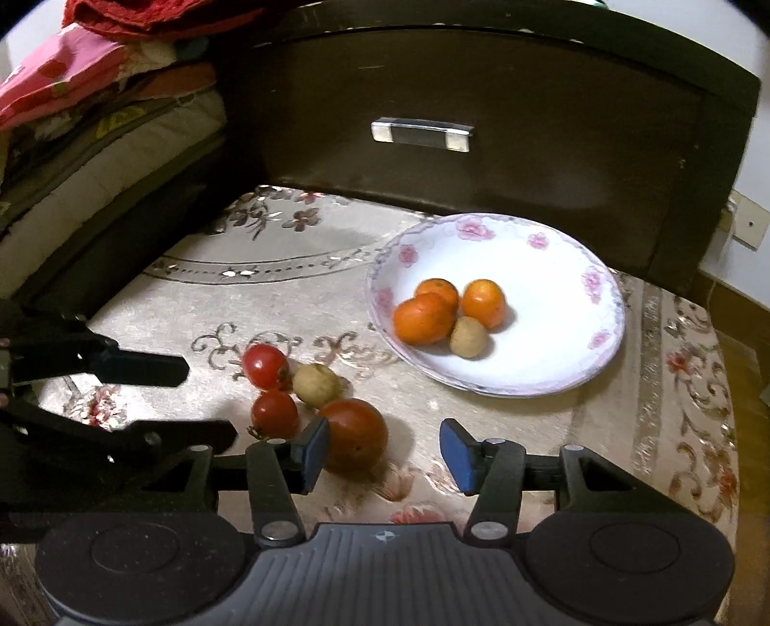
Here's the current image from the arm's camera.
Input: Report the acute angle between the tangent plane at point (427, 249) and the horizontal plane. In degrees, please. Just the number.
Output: 41
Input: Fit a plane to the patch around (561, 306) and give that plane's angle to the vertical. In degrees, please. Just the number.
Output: 76
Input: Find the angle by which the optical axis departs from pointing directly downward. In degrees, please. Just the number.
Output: 44
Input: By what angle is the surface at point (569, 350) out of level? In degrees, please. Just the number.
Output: 29
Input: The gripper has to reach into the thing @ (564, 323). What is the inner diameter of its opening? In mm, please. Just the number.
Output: 168
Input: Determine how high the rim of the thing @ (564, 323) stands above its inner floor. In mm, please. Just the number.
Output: 29
